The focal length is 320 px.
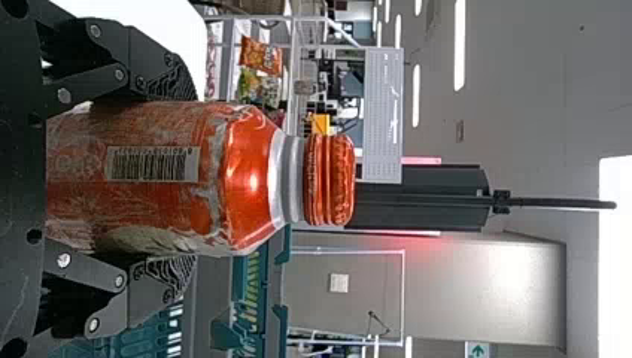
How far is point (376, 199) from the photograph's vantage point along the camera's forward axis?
1.555m

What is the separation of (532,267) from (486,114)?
184.3cm

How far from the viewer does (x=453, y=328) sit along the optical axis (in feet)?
7.314

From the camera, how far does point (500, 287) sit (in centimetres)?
221.9

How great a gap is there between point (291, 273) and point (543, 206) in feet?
5.265

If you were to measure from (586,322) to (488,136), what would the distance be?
1930 mm

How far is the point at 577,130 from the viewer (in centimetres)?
212.7

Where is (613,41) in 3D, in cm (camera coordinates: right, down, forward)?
(175.1, -80.6, 188.8)

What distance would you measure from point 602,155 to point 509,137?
3.636ft

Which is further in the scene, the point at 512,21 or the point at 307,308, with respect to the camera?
the point at 512,21

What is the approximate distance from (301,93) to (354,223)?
2.294 ft

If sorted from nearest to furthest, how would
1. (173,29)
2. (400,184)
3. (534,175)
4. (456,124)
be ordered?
1. (173,29)
2. (400,184)
3. (534,175)
4. (456,124)

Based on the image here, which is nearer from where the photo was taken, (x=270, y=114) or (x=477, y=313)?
(x=270, y=114)

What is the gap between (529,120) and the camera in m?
2.679

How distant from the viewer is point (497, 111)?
10.600ft

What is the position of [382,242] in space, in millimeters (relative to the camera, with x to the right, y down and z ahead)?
(473, 463, 2311)

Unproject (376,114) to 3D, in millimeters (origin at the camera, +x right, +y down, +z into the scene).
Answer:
(304, -321, 1630)

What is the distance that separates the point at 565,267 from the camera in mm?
2185

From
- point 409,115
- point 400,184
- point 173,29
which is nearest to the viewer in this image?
point 173,29

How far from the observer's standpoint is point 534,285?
7.220 ft

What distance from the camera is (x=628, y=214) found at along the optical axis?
1.675m

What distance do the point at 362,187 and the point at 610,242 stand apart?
4.725ft

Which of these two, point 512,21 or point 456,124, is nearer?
point 512,21
